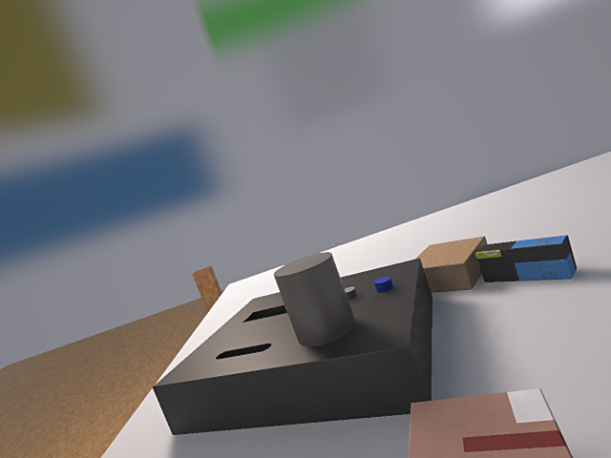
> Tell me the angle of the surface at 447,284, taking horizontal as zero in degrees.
90
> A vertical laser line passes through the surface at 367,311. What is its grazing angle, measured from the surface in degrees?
90
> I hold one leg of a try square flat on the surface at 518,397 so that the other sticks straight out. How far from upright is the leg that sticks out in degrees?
0
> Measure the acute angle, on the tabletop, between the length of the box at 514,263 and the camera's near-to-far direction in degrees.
42
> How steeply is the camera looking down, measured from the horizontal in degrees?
6
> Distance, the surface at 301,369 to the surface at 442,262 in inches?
8
